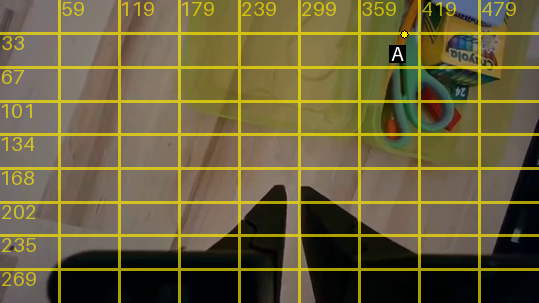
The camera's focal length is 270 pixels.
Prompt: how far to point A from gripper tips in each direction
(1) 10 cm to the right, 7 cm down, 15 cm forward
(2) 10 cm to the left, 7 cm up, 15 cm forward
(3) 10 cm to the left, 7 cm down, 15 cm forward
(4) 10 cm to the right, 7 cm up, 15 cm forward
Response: (4)

